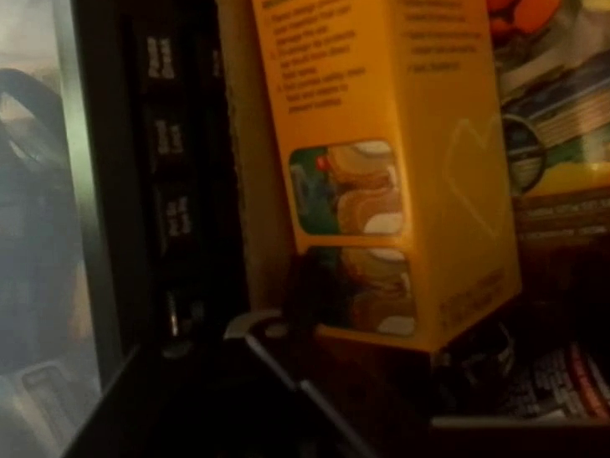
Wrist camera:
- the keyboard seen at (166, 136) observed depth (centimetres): 14.4
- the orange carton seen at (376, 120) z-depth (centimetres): 13.4
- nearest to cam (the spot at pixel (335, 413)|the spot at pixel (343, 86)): spot at pixel (335, 413)
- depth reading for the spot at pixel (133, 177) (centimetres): 14.2
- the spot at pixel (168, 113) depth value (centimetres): 14.5
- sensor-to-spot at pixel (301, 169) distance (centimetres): 15.0
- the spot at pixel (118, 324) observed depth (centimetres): 14.2
